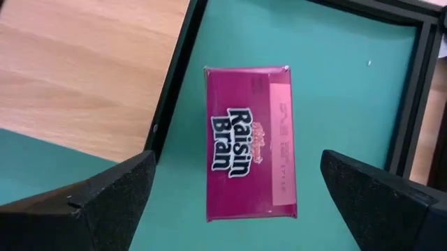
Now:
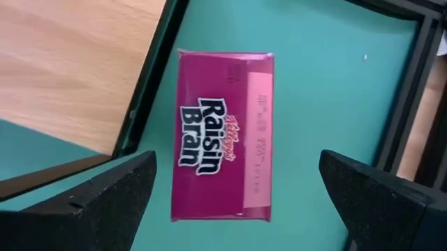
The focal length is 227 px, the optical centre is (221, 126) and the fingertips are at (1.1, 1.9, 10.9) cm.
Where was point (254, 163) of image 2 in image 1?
[280, 164]
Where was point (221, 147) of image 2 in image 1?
[249, 151]
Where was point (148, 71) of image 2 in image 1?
[167, 87]
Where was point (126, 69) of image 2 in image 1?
[148, 87]
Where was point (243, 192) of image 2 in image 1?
[271, 191]
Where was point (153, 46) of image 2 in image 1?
[172, 63]
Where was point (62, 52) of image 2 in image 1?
[88, 74]
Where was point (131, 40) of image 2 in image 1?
[152, 60]
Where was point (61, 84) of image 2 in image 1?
[88, 103]
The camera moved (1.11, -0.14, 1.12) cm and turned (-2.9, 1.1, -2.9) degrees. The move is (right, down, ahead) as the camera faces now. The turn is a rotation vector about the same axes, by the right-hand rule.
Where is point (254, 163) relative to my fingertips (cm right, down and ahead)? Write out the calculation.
Match in image 1: (280, 164)
Lens distortion: small
Corrected for the turn = (280, 164) rotated by (2.9, -1.1, 2.9) degrees = (273, 155)
Shift in x = 273 − 254 = 19 px
Pixels from centre = 273 − 221 = 52 px
Depth = (focal length × move right − pixels from centre × move ahead) ÷ shift = (227 × 1.11 − 52 × 1.12) ÷ 19 = (251.97 − 58.24) ÷ 19 = 193.73 ÷ 19 = 10.2 cm
Right of the camera = (x − centre x) × depth ÷ focal length = (254 − 221) × 10.2 ÷ 227 = 1.5 cm
Down from the camera = (y − centre y) × depth ÷ focal length = (163 − 126) × 10.2 ÷ 227 = 1.7 cm
Offset = (right, down, depth) − fingertips = (1.5, 1.7, 10.2) − (1.1, 1.9, 10.9) = (0.4, -0.2, -0.7) cm
Between the fingers? yes
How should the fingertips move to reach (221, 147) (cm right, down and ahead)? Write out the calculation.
Match in image 1: (249, 151)
Lens distortion: small
Corrected for the turn = (249, 151) rotated by (2.9, -1.1, 2.9) degrees = (243, 141)
Shift in x = 243 − 221 = 22 px
Pixels from centre = 243 − 221 = 22 px
Depth = (focal length × move right − pixels from centre × move ahead) ÷ shift = (227 × 1.11 − 22 × 1.12) ÷ 22 = (251.97 − 24.64) ÷ 22 = 227.33 ÷ 22 = 10.3 cm
Right of the camera = (x − centre x) × depth ÷ focal length = (221 − 221) × 10.3 ÷ 227 = 0.0 cm
Down from the camera = (y − centre y) × depth ÷ focal length = (147 − 126) × 10.3 ÷ 227 = 1.0 cm
Offset = (right, down, depth) − fingertips = (0.0, 1.0, 10.3) − (1.1, 1.9, 10.9) = (-1.1, -0.9, -0.6) cm
Between the fingers? maybe
